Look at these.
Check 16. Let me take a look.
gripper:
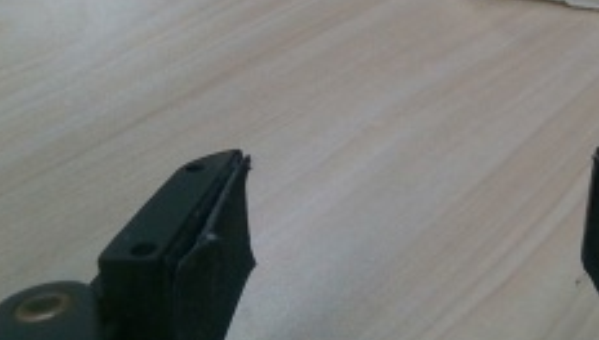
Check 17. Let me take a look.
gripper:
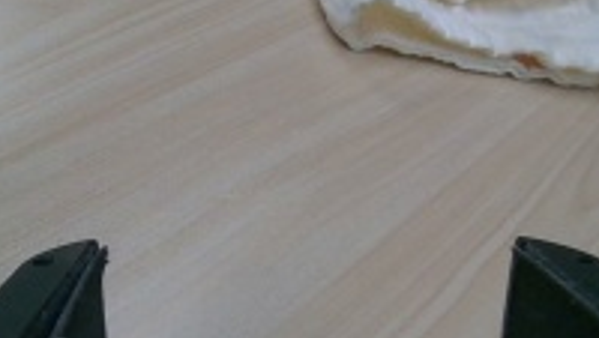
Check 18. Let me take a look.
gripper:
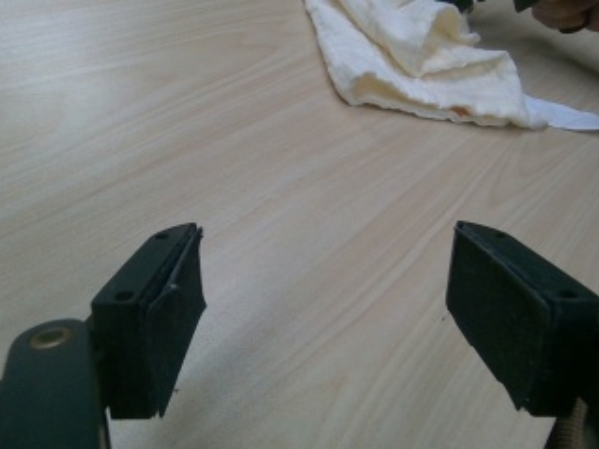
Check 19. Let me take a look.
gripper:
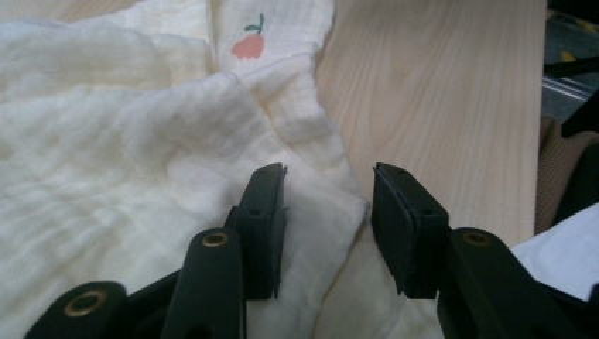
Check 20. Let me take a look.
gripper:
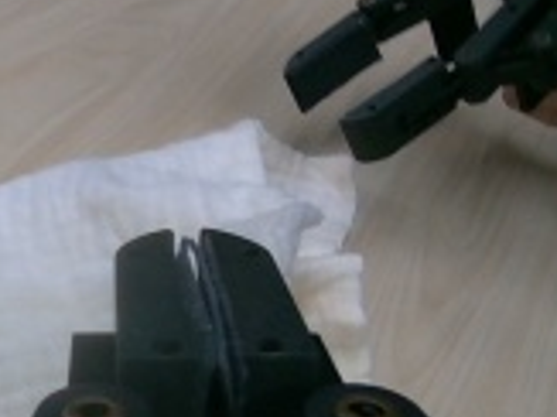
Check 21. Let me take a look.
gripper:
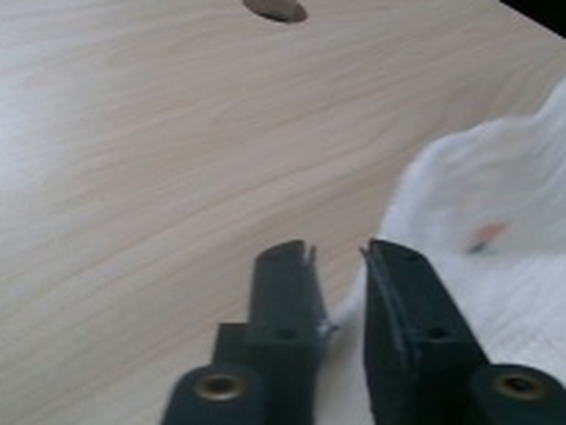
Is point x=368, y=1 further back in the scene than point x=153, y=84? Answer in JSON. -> {"result": true}
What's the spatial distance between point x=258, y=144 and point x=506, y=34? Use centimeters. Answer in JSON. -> {"result_cm": 31.3}
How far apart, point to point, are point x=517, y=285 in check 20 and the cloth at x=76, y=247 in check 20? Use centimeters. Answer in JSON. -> {"result_cm": 20.0}
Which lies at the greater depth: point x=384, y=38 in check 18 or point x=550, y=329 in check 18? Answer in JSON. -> {"result": "point x=384, y=38 in check 18"}
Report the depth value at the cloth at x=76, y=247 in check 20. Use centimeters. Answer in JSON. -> {"result_cm": 18.7}
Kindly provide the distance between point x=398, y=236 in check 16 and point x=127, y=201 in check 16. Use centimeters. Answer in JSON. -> {"result_cm": 7.9}
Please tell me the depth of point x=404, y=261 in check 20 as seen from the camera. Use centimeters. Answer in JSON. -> {"result_cm": 30.5}
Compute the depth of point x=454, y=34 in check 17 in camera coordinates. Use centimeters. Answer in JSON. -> {"result_cm": 26.8}
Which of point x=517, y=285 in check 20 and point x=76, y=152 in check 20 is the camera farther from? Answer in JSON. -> {"result": "point x=517, y=285 in check 20"}
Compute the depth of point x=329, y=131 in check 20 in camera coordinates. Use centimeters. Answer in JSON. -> {"result_cm": 35.4}
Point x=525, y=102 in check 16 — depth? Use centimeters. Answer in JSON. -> {"result_cm": 20.4}
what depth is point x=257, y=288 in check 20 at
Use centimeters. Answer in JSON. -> {"result_cm": 9.4}
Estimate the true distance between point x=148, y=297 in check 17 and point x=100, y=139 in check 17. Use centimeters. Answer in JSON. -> {"result_cm": 5.5}
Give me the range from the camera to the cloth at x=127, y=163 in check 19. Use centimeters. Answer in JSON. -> {"result_cm": 9.3}
